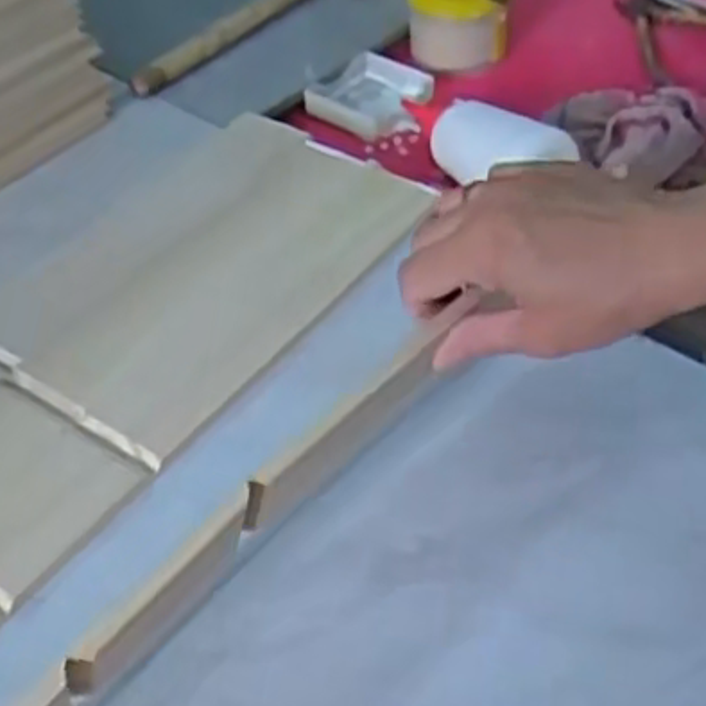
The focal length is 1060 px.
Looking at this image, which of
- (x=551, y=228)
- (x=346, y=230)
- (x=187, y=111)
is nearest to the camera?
(x=551, y=228)

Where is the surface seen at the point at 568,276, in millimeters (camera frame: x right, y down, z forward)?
(88, -31, 441)

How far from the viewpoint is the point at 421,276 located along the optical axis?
18.81 inches

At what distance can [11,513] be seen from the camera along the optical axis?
0.516 m

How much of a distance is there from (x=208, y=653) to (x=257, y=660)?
0.021 m

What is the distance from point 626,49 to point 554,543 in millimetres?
518

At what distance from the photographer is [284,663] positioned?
0.461 meters

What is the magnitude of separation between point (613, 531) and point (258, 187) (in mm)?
336

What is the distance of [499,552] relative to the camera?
50.6cm

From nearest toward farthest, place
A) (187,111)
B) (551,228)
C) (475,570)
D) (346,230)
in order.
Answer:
1. (551,228)
2. (475,570)
3. (346,230)
4. (187,111)

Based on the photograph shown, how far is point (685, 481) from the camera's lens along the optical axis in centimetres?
52.4

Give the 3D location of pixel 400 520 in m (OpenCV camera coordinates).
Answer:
(0.023, 0.080, 0.515)

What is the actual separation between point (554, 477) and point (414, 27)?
1.485 ft

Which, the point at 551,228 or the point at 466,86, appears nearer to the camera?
the point at 551,228

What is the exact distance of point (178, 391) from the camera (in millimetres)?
581

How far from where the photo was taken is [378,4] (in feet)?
2.898

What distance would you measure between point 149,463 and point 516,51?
49.8 cm

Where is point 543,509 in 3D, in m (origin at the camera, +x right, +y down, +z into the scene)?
(0.092, 0.075, 0.519)

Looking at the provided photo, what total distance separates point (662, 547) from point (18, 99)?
1.630ft

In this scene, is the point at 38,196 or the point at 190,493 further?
the point at 38,196

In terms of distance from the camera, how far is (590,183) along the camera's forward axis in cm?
46.1

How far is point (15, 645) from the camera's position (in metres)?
0.467

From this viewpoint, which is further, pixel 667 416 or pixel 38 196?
pixel 38 196
